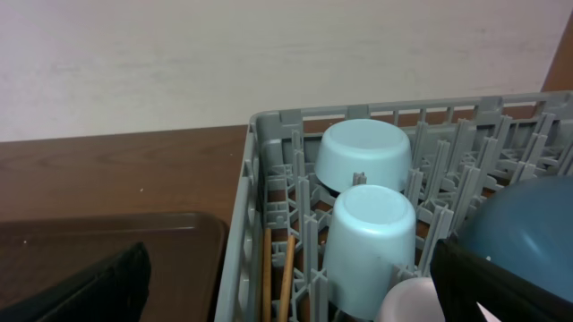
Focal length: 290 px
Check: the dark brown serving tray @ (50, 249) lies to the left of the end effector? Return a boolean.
true
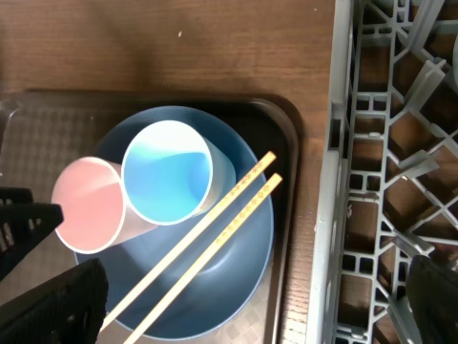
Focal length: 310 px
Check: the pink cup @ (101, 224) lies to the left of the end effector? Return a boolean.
true
